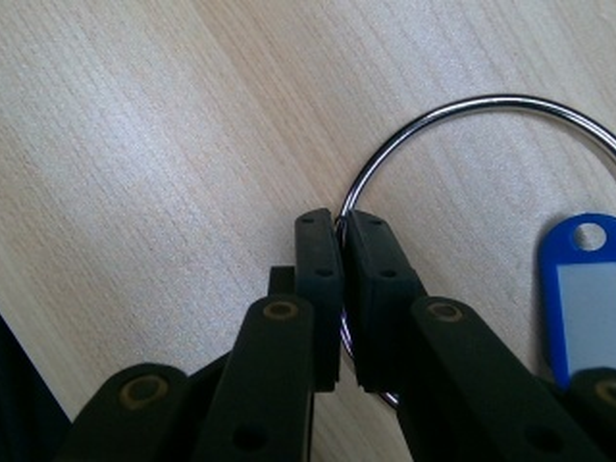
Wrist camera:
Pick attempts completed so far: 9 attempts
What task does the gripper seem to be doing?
It seems to be grasping a metal ring that is lying on a table.

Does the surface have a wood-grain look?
Yes, it does.

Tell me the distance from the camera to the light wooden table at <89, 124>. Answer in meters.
0.110 meters

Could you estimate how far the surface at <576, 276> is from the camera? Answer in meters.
0.105 meters

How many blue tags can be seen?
One.

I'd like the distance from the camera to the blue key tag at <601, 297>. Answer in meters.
0.104 meters

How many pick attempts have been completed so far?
9 attempts have been completed so far.

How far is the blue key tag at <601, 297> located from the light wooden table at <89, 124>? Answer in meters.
0.139 meters

